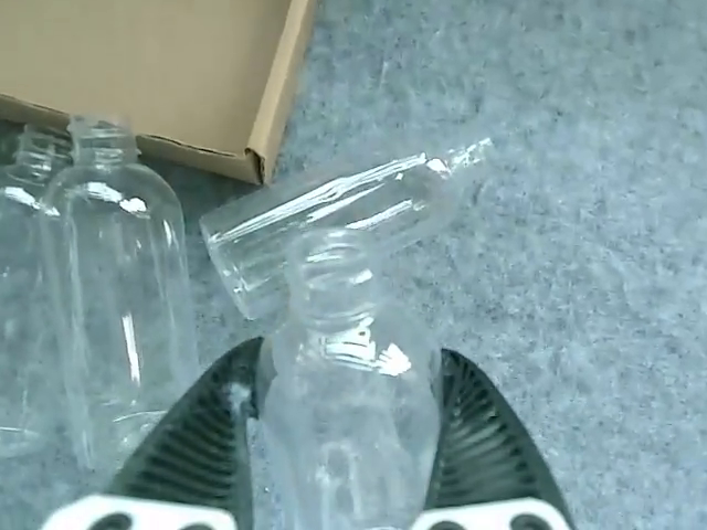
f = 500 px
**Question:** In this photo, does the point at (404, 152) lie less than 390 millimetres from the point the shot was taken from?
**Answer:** yes

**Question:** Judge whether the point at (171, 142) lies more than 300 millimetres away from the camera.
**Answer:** no

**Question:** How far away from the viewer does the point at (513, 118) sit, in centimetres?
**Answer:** approximately 21.6 centimetres

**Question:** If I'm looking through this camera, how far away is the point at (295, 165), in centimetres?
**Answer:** approximately 20.4 centimetres

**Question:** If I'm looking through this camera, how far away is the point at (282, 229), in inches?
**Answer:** approximately 7.8 inches

